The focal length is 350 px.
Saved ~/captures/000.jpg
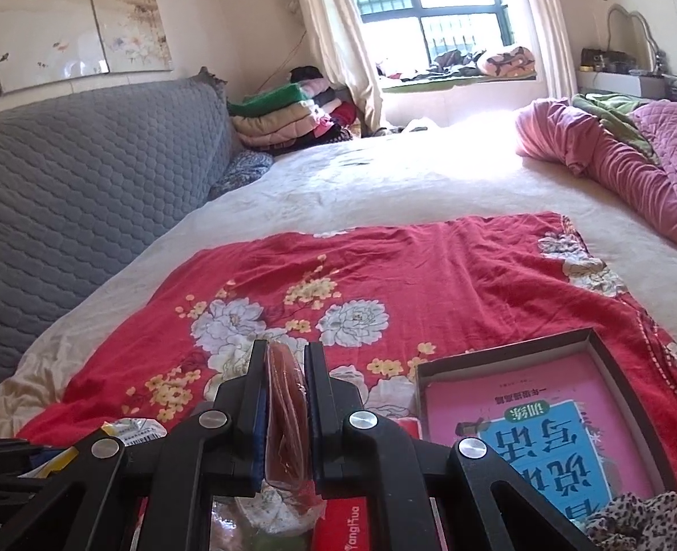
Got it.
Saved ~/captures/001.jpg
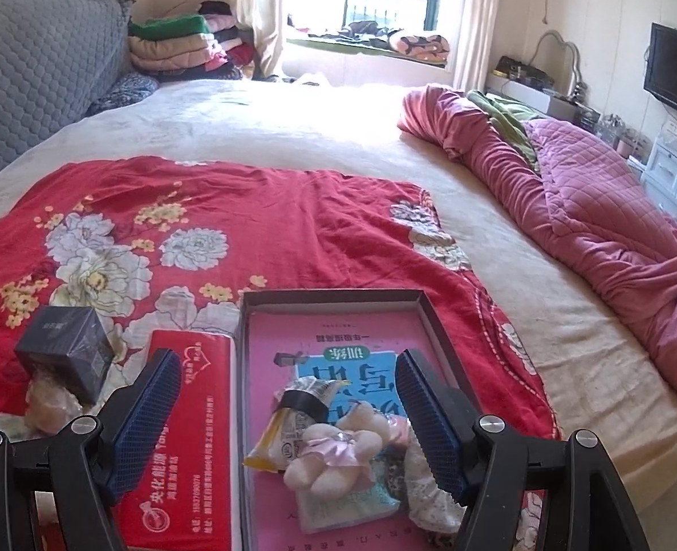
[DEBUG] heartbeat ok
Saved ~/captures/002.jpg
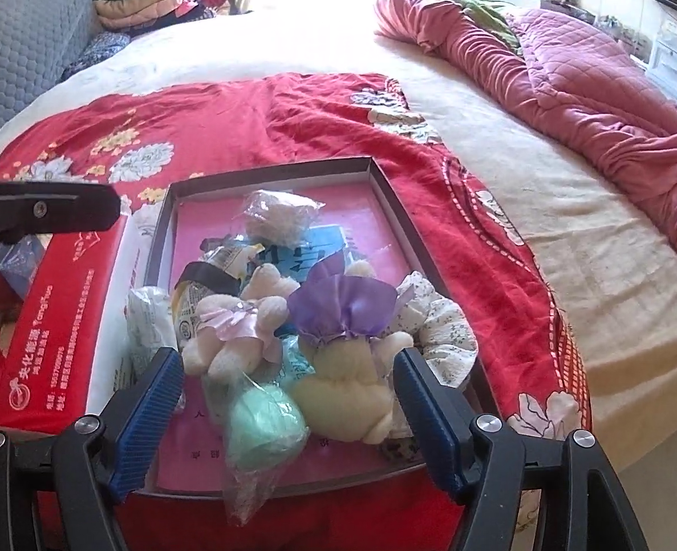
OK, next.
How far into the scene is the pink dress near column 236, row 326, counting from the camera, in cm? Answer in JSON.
{"estimate_cm": 19.5}
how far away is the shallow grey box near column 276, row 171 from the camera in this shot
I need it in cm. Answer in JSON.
{"estimate_cm": 36.4}
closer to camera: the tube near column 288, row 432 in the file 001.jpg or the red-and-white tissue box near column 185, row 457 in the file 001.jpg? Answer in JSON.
{"estimate": "red-and-white tissue box"}
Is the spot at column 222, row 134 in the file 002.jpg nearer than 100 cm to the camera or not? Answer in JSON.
{"estimate": true}
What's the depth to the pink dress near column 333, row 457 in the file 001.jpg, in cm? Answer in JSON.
{"estimate_cm": 22.4}
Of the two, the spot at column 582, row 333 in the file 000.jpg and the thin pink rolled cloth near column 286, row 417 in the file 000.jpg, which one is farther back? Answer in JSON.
{"estimate": "spot at column 582, row 333 in the file 000.jpg"}
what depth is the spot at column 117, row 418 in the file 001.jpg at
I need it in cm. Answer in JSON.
{"estimate_cm": 7.1}
